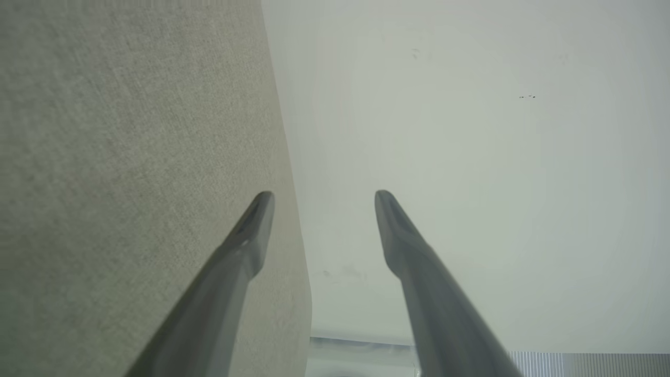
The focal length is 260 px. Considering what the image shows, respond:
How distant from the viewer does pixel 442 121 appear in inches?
23.32

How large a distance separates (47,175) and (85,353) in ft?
0.270

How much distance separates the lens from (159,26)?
14.0 centimetres

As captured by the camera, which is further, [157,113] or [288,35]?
[288,35]

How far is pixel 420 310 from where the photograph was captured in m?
0.065

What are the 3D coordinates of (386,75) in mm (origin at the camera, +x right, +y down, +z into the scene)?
(116, -228, 552)

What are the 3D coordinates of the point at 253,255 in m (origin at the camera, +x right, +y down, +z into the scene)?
(-0.025, 0.023, 0.079)

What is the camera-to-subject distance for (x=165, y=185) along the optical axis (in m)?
0.148

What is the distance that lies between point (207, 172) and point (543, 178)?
0.757m

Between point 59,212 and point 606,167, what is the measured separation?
2.940 ft

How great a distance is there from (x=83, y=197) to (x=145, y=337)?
0.284 ft

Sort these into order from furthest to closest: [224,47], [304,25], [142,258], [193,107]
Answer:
[304,25] → [224,47] → [193,107] → [142,258]

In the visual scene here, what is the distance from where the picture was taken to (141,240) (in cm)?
13.4

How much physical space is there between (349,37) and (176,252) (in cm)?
51.4

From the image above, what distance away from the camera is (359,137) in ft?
2.081

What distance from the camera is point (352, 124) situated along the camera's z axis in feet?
2.033

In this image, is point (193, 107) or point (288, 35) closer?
point (193, 107)

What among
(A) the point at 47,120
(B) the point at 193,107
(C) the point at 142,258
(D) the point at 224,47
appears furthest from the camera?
(D) the point at 224,47

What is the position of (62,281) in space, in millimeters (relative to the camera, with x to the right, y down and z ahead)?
(-113, 42, 101)

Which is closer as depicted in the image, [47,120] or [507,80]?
[47,120]

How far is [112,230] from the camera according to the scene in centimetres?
12.0

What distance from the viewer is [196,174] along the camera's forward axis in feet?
0.565

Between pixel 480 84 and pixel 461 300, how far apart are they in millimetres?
605
